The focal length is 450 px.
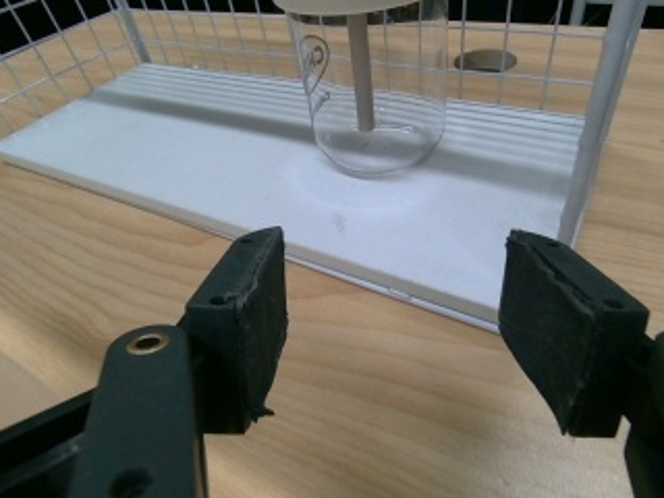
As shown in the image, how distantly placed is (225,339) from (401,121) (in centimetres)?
16.3

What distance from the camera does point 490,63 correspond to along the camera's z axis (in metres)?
0.351

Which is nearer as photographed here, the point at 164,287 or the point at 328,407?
the point at 328,407

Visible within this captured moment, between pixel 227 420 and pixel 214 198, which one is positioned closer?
pixel 227 420

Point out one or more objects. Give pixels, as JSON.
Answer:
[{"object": "clear glass jar", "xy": [370, 88]}, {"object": "wire rack", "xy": [604, 94]}]

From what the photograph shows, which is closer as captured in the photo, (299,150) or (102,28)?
(299,150)

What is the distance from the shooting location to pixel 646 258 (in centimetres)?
19.0

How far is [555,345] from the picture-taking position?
81 mm

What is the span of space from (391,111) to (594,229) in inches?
4.40

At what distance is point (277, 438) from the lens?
163 mm

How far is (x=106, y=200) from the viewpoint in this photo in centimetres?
29.6

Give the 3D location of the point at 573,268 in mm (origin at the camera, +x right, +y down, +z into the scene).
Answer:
(46, 4, 82)

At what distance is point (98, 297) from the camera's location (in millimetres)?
232

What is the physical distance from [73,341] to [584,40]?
41.6 centimetres

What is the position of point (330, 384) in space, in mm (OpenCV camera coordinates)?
(0, 52, 174)

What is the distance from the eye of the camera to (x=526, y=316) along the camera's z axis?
0.301 ft

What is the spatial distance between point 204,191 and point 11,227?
137mm

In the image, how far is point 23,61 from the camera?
1.768 ft
